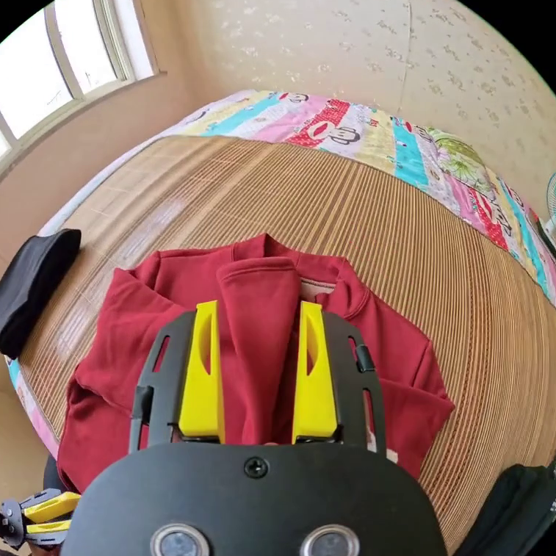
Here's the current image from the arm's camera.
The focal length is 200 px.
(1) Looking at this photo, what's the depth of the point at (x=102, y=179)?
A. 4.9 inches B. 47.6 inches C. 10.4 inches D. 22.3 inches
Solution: D
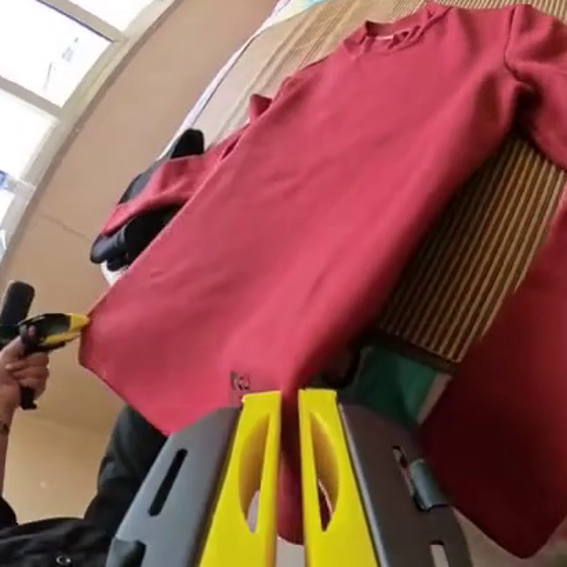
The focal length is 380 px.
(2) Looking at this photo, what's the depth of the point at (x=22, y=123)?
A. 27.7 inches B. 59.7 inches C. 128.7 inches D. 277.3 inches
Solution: B
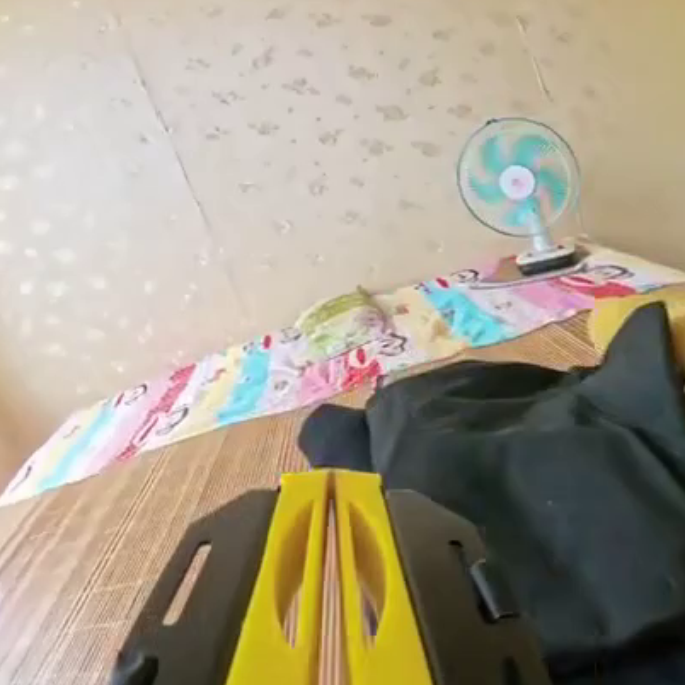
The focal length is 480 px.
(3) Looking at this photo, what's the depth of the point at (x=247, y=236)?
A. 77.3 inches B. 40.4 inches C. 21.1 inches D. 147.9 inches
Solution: A
